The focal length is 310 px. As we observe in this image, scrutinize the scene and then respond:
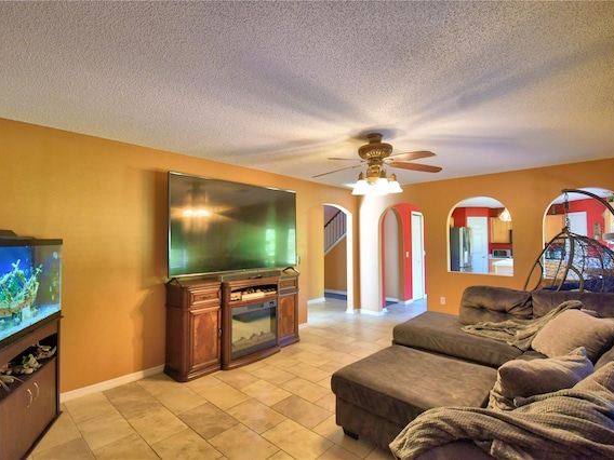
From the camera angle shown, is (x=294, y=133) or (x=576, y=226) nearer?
(x=294, y=133)

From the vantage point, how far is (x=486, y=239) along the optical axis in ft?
29.8

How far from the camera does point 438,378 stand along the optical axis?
7.22ft

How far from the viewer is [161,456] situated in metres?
2.03

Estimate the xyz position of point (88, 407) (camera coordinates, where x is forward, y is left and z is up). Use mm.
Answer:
(2597, 1909, -1547)

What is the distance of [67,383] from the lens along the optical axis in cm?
272

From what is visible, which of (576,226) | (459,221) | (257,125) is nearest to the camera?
(257,125)

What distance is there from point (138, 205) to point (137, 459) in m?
2.26

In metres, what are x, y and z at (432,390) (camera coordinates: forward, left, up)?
(2.02, -0.80, -1.03)

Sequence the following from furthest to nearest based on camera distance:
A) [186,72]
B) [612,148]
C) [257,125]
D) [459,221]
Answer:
[459,221] → [612,148] → [257,125] → [186,72]

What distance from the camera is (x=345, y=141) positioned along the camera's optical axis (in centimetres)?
320

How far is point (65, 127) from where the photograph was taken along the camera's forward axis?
8.78 ft

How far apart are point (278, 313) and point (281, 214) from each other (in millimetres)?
1368

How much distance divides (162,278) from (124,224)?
2.37ft

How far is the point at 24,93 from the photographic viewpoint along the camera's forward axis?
2042 millimetres

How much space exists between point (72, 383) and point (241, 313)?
1703mm

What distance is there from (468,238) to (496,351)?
520cm

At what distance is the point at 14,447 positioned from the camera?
1.86 meters

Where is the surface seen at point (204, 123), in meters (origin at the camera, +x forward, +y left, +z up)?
(2.64, 0.89, 0.92)

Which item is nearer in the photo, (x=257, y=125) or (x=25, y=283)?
(x=25, y=283)

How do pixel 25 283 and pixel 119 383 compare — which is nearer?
pixel 25 283

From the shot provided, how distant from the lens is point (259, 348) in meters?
3.83

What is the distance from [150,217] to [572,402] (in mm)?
3505
